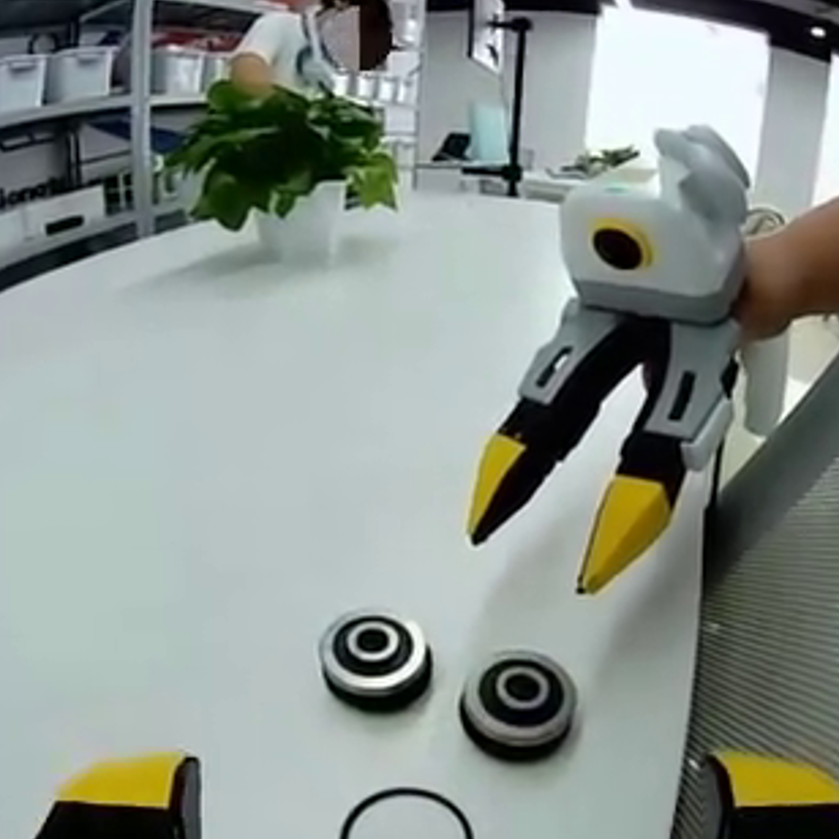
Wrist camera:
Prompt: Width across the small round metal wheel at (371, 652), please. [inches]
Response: 1.7 in

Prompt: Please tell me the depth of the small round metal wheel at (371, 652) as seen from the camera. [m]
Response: 0.215 m

